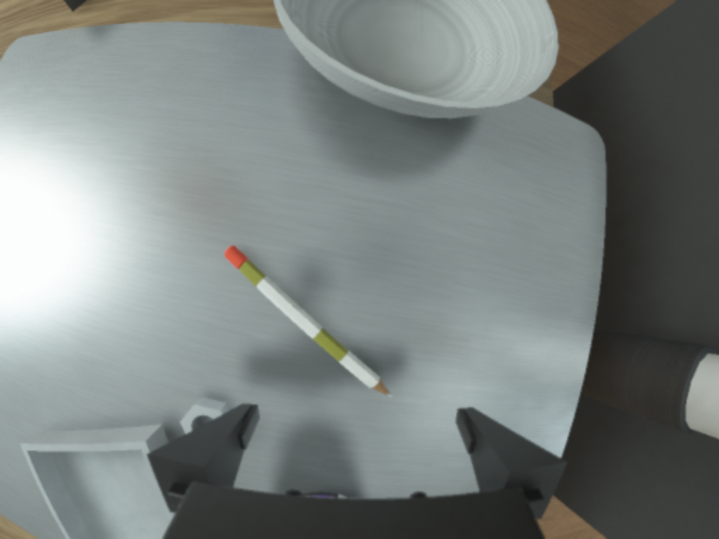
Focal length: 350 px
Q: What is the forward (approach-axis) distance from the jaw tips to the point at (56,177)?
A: 1.8 inches
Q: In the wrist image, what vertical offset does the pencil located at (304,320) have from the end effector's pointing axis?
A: Up 1.1 inches
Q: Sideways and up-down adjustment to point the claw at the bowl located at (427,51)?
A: Right 1.7 inches / up 7.4 inches
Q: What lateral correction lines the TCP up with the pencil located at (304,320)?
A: Left 1.1 inches
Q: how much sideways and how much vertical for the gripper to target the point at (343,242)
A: Left 0.3 inches / up 2.6 inches
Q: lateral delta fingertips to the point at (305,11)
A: Left 1.2 inches
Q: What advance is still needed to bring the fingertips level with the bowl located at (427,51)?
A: 3.8 inches
